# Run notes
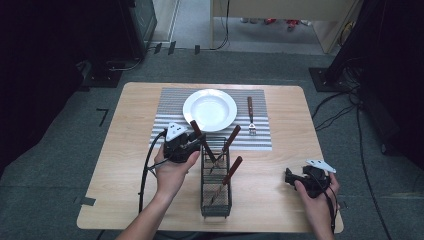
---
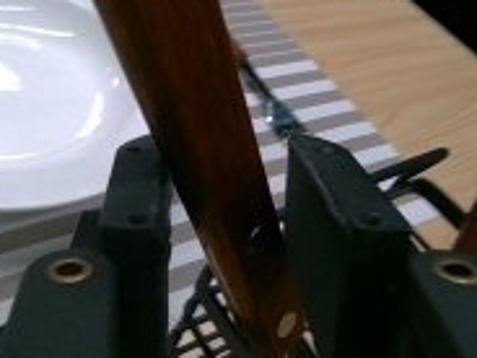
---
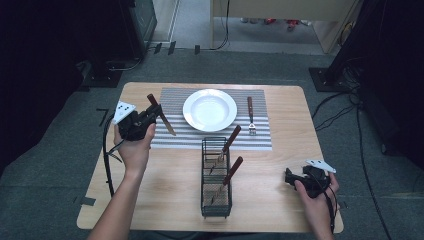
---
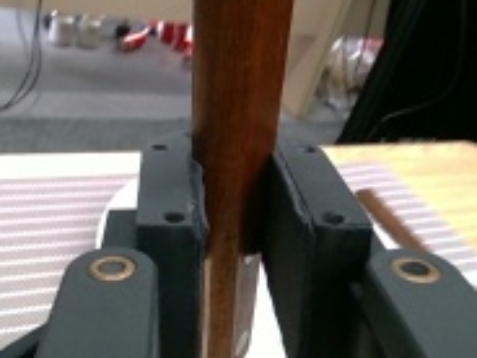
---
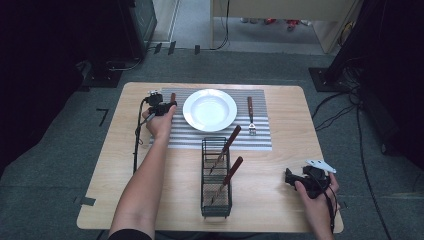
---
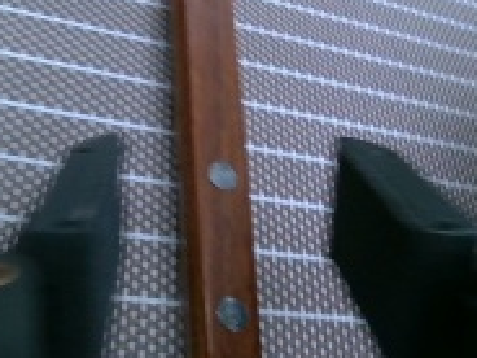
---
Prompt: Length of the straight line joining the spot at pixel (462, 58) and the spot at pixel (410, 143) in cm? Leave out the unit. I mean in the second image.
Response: 15.8

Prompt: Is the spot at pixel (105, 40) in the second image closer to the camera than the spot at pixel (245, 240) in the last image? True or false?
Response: False

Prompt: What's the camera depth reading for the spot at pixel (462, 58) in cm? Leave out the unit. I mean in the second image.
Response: 51.0

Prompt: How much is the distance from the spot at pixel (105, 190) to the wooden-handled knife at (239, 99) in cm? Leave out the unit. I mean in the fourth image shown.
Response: 35.7

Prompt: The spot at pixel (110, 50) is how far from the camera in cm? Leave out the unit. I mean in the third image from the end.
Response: 222.5

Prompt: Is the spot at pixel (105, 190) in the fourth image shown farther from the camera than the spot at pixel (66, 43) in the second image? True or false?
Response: True

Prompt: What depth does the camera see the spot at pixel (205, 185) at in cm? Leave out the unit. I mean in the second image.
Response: 8.7

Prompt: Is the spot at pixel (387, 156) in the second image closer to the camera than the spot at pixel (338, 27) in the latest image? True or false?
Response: False

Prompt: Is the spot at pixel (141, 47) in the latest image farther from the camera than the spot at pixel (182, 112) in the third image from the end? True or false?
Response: False

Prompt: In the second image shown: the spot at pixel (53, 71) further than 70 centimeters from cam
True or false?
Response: False

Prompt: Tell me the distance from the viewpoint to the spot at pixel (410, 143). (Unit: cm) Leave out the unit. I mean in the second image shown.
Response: 40.0

